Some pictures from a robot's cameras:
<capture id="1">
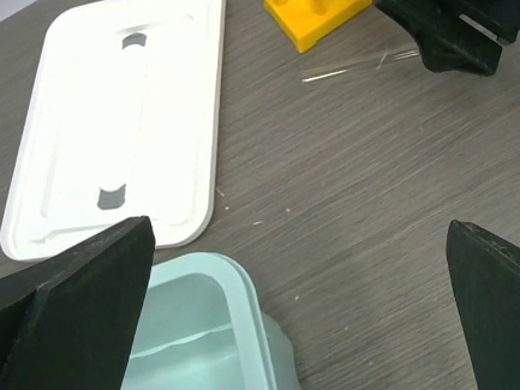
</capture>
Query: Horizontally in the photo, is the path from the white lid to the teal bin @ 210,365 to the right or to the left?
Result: Right
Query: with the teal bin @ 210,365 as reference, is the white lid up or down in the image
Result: Up
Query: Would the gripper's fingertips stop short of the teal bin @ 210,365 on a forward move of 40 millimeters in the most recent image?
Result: Yes
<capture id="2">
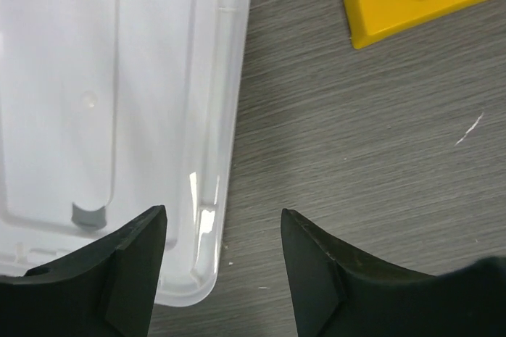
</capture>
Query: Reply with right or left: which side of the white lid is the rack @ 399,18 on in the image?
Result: Right
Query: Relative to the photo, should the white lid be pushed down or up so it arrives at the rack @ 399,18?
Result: Up
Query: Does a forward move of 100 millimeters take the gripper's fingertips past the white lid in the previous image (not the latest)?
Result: No
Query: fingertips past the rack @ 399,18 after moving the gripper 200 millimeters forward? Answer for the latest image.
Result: Yes
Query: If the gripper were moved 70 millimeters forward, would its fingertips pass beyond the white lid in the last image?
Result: No
